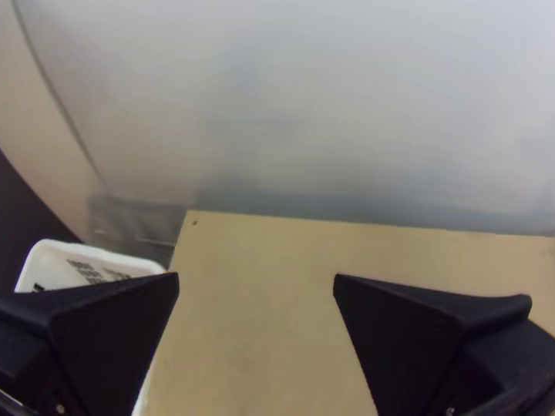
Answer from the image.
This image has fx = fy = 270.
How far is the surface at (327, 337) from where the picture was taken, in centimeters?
Around 35.4cm
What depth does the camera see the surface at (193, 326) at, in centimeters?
Around 36.5cm
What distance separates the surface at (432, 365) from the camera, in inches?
Around 1.8in
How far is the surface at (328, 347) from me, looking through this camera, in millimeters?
Around 344mm
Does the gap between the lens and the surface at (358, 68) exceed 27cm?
Yes
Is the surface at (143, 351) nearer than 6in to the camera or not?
Yes
